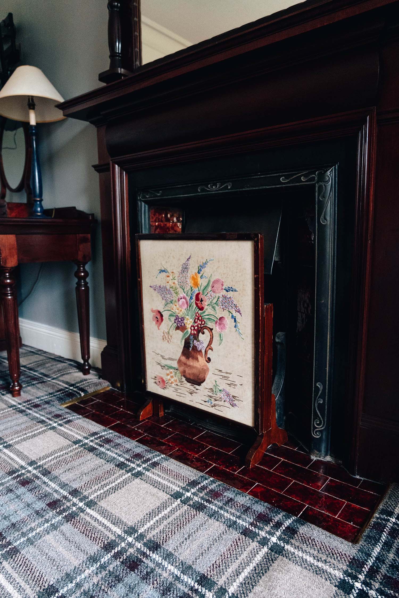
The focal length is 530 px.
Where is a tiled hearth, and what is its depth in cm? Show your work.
Location: (259, 481)
Opposite edges: (70, 405), (371, 512)
Apparent size = √((371 - 70)² + (512 - 405)²) = 319 px
Actual size ≈ 93.1 cm
Depth = focal length · actual size / apparent size = 530 · 93.1 / 319 = 154.7 cm
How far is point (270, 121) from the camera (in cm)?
152.5
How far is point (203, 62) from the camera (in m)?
1.53
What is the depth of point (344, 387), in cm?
153.3
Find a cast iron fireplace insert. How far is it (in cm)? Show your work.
Location: (289, 265)
Opposite edges: (236, 157), (339, 458)
Apparent size = √((339 - 236)² + (458 - 157)²) = 318 px
Actual size ≈ 99.6 cm
Depth = focal length · actual size / apparent size = 530 · 99.6 / 318 = 166.0 cm
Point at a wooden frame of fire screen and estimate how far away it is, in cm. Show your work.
Location: (259, 345)
Opposite edges: (184, 234), (261, 457)
Apparent size = √((261 - 184)² + (457 - 234)²) = 236 px
Actual size ≈ 67.6 cm
Depth = focal length · actual size / apparent size = 530 · 67.6 / 236 = 151.8 cm
